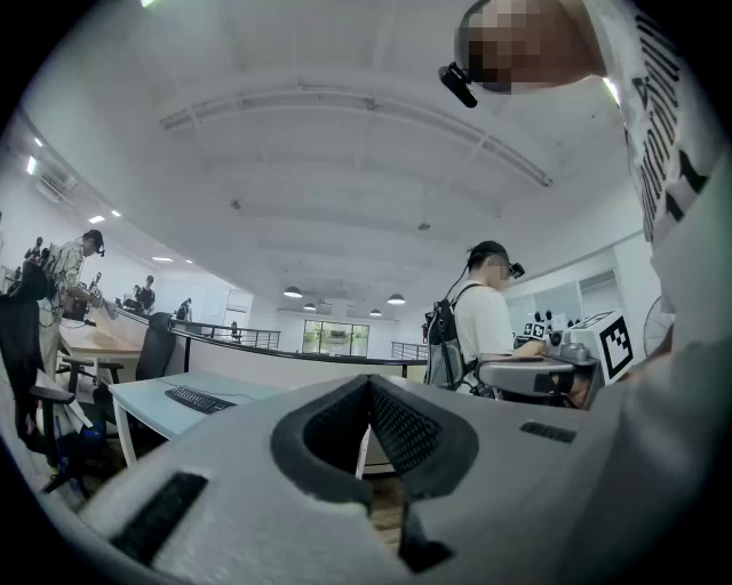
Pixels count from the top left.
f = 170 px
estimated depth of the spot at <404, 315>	706.5 cm
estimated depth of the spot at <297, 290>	471.0 cm
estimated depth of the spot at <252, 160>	211.7 cm
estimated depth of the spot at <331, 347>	652.5 cm
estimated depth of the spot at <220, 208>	278.9 cm
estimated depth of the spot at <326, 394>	7.9 cm
